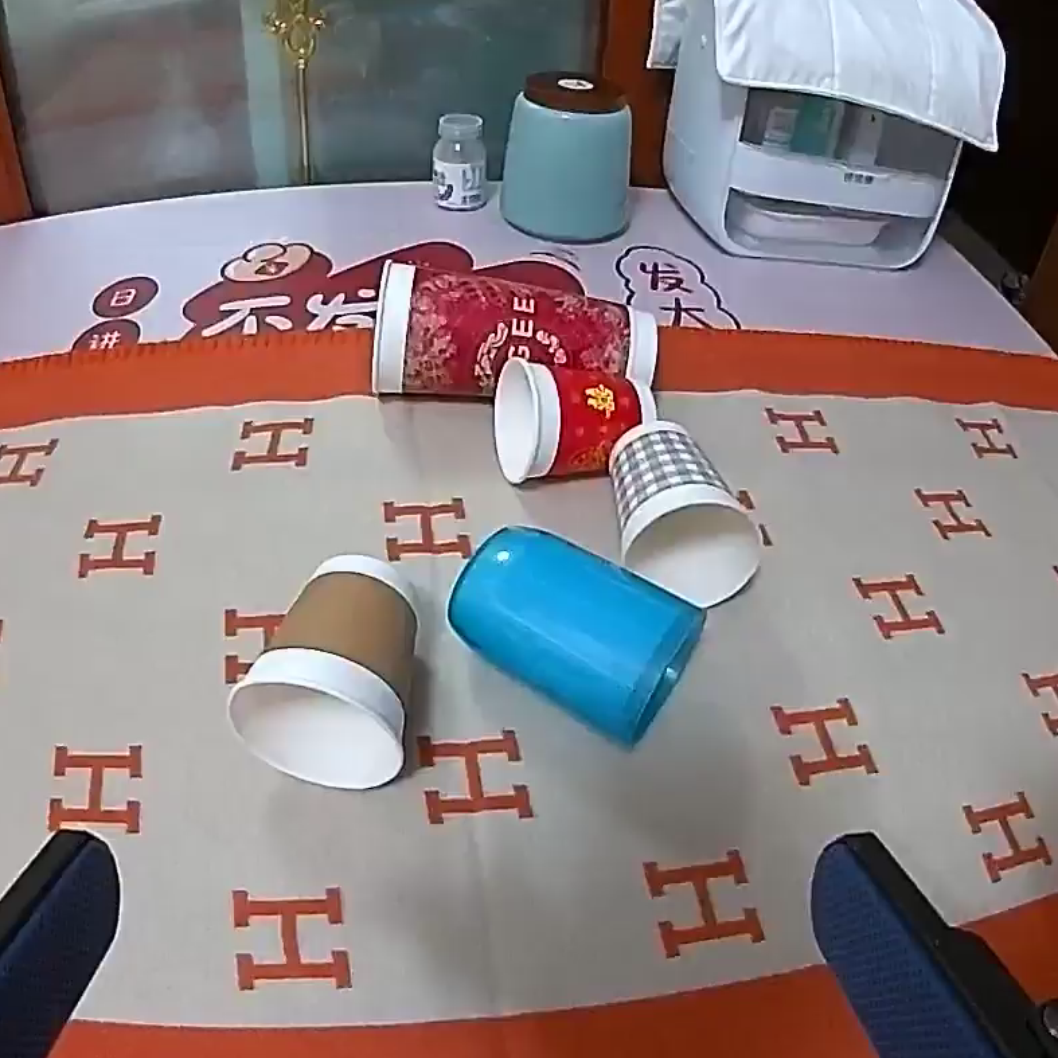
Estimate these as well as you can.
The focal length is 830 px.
Input: Would it be accurate to say the teal canister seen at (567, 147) is farther from the camera than the translucent blue cup seen at (553, 613)?
A: no B: yes
Output: B
Input: Seen from the camera, is the motion left or right when the hand shifts sideways from where the brown-sleeved cup seen at (351, 625) is to where the teal canister is?
A: right B: left
Output: A
Input: If you slide a sheet of paper down over the printed photo from its top edge, which of the teal canister or the brown-sleeved cup seen at (351, 625) gets hidden first?
A: the teal canister B: the brown-sleeved cup
Output: A
Input: If one arm comes in from the left edge of the photo and another from the right, which arm is nearer to the brown-sleeved cup seen at (351, 625), right or left?
A: right B: left
Output: B
Input: With one ping from a sonar on the camera, would it pick up the echo off the teal canister before the one off the brown-sleeved cup seen at (351, 625)?
A: yes B: no
Output: B
